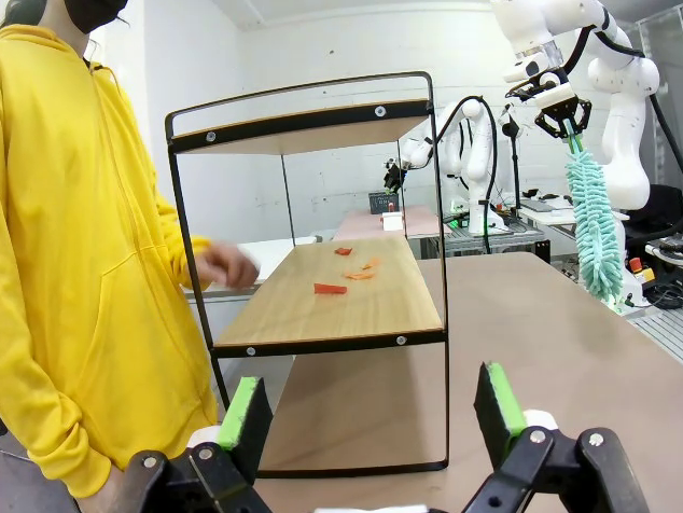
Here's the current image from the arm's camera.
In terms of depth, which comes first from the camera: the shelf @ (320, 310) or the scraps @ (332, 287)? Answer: the shelf
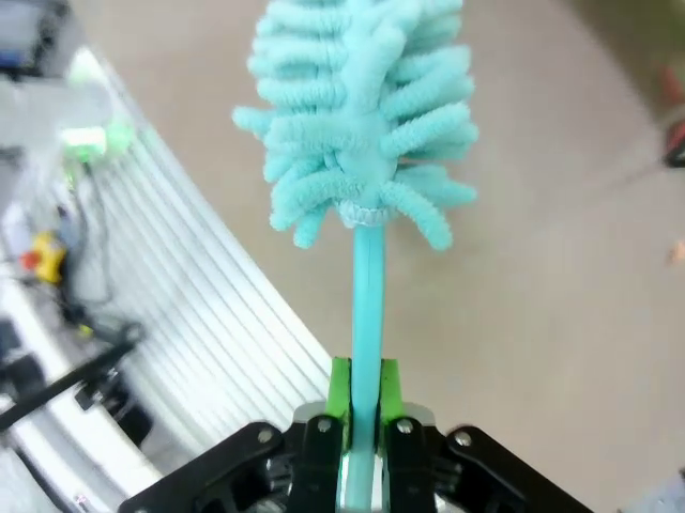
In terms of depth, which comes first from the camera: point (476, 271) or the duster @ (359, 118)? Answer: the duster @ (359, 118)
